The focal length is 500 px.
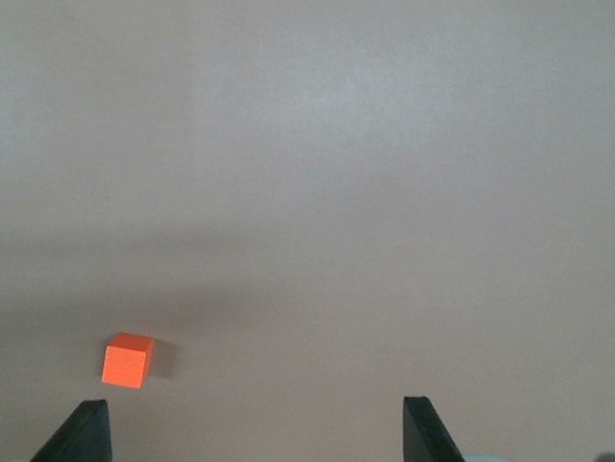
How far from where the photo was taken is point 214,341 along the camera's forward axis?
0.67 metres

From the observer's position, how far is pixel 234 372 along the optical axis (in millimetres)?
680

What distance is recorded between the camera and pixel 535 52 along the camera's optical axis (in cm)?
64.4

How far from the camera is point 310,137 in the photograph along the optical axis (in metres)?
0.64

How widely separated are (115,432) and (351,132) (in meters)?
0.52

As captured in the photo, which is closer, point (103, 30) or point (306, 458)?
point (103, 30)

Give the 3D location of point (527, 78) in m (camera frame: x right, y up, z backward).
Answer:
(0.284, 0.198, -0.648)

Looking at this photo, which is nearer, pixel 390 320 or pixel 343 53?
pixel 343 53

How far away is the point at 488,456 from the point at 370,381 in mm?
211

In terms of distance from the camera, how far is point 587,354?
71.5 centimetres

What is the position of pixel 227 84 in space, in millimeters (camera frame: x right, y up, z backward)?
(-101, 184, -622)

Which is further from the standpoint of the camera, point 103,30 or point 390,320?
point 390,320

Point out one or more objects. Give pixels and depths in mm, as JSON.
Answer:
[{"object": "orange-red cube", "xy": [128, 360], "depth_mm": 615}]

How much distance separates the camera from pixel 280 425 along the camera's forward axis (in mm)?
697

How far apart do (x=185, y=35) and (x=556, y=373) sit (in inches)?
26.76

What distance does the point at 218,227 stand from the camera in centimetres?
64.9

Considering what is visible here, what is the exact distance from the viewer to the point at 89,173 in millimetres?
625

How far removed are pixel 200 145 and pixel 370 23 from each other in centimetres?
26.3
